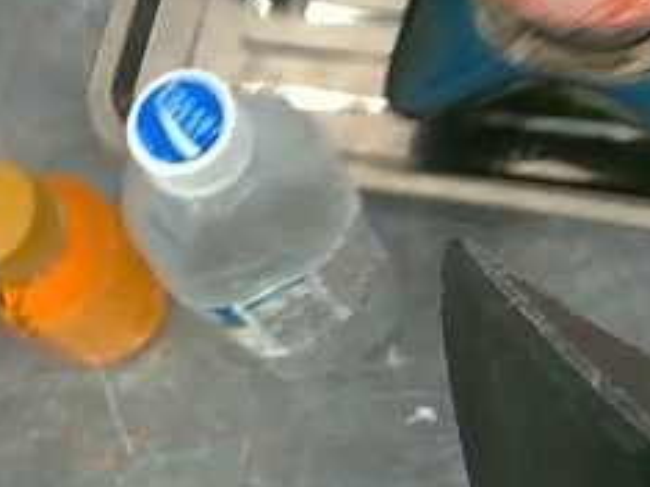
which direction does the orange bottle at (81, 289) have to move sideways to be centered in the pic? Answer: right
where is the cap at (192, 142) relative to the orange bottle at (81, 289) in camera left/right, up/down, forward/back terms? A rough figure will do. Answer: 0.05 m to the right, then 0.06 m up, then 0.12 m back
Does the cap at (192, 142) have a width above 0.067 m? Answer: no
